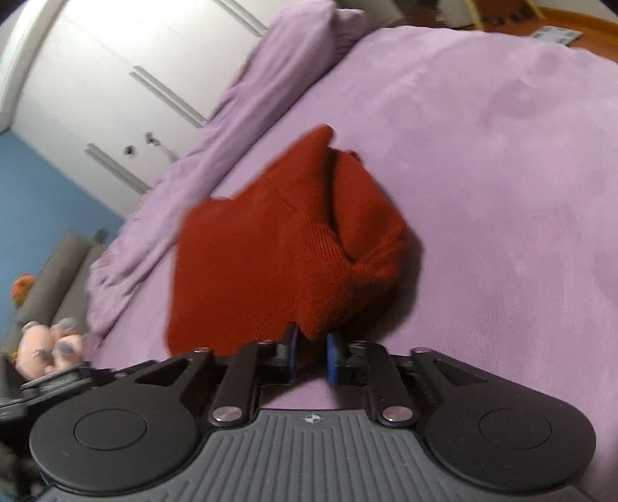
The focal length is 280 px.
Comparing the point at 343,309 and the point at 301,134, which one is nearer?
the point at 343,309

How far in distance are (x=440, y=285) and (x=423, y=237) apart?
0.035 metres

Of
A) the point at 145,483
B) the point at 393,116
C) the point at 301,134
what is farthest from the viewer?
the point at 301,134

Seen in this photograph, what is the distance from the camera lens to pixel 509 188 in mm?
125

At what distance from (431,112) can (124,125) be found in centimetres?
239.8

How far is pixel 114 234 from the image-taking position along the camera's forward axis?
7.085 ft

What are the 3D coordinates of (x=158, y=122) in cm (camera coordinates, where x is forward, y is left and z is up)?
(179.7, 117.6, 106.7)

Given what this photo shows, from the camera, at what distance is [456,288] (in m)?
0.123

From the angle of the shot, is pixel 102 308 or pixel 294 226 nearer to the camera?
pixel 294 226

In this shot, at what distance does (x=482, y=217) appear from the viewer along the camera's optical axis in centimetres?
13.1

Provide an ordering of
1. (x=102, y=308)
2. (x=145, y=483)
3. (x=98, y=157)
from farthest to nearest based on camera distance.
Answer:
(x=98, y=157) → (x=102, y=308) → (x=145, y=483)

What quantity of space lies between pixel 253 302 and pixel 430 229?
0.363 feet

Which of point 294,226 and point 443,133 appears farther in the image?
point 443,133

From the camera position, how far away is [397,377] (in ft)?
0.240

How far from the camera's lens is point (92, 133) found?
1708 millimetres

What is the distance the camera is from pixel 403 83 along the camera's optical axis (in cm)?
27.5

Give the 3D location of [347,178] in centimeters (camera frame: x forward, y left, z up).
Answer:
(17.1, -2.1, 5.1)

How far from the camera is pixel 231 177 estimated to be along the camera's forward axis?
0.619 meters

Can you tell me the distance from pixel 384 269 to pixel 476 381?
0.072 m

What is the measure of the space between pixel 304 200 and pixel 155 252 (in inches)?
29.97

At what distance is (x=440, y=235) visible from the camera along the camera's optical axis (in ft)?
0.483

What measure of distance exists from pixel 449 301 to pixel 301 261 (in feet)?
0.246

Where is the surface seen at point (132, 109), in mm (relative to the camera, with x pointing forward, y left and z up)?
(1675, 1384, 1171)
